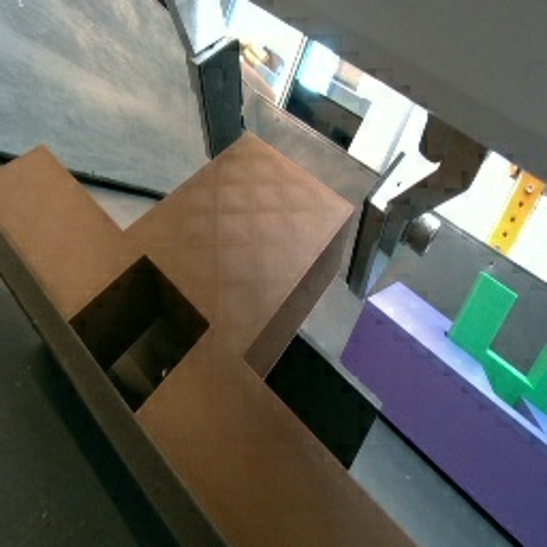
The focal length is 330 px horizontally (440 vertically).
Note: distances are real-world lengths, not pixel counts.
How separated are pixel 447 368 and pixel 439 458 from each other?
4.7 centimetres

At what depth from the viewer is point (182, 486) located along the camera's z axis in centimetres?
7.3

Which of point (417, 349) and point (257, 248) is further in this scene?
point (417, 349)

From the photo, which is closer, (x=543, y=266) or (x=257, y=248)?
(x=257, y=248)

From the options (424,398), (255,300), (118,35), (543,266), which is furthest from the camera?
(543,266)

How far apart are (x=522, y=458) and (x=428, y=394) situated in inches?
2.29

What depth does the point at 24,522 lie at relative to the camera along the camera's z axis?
8.7 cm

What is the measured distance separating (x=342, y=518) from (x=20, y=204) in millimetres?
138

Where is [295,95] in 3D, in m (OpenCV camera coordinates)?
(0.240, -1.133, 2.820)

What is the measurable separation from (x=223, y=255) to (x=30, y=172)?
8.5cm

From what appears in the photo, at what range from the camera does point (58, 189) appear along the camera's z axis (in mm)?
131

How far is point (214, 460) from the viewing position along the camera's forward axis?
0.09 meters

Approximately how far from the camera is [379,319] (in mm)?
245

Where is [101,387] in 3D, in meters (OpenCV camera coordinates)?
(-0.041, 0.022, 0.083)

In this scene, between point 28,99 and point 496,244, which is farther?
point 496,244

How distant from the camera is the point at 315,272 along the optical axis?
131 millimetres

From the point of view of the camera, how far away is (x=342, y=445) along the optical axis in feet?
0.43

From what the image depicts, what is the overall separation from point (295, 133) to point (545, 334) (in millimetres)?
447

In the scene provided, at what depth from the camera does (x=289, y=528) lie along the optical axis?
8.3 cm

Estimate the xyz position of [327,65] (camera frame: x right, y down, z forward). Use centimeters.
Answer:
(49.7, -128.5, 273.1)

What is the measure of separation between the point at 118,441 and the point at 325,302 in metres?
0.35

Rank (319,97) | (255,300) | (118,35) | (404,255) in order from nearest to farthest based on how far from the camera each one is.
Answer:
(255,300), (118,35), (404,255), (319,97)

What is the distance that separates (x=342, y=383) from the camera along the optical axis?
0.13m
